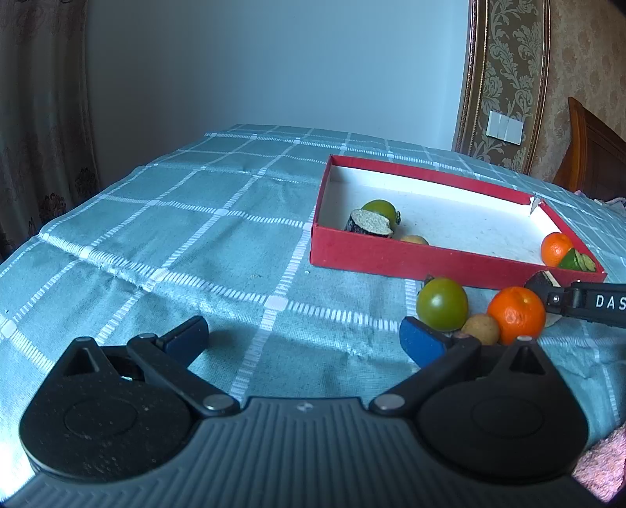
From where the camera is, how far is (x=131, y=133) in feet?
2.580

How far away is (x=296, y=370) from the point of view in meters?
0.141

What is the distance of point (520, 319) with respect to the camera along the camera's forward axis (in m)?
0.140

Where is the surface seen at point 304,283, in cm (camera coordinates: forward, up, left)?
(20.0, -2.5, 0.0)

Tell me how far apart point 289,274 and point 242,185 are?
17.1 centimetres

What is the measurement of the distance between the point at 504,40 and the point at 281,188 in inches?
37.60

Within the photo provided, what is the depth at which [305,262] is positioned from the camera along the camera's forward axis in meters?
0.221

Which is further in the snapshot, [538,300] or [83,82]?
[83,82]

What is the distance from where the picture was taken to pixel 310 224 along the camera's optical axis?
27.1 centimetres

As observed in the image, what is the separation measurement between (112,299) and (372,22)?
3.008 feet

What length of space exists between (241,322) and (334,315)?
5.7 cm

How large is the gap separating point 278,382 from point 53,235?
0.277m

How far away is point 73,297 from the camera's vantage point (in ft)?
0.526

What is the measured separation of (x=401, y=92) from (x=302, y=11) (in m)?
0.393

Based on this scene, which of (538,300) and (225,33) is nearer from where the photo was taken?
(538,300)

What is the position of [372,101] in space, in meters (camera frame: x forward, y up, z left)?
(0.793, 0.447, -0.207)

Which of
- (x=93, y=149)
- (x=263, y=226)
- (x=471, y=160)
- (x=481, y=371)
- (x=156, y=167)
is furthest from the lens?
(x=93, y=149)

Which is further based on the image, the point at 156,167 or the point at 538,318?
the point at 156,167

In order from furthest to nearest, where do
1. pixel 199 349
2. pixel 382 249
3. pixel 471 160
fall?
1. pixel 471 160
2. pixel 382 249
3. pixel 199 349

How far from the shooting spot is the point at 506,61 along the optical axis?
25.17 inches

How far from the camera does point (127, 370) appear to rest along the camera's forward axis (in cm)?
8.3

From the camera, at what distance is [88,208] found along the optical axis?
0.280 m

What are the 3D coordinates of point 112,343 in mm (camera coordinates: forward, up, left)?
(137, -56, 112)
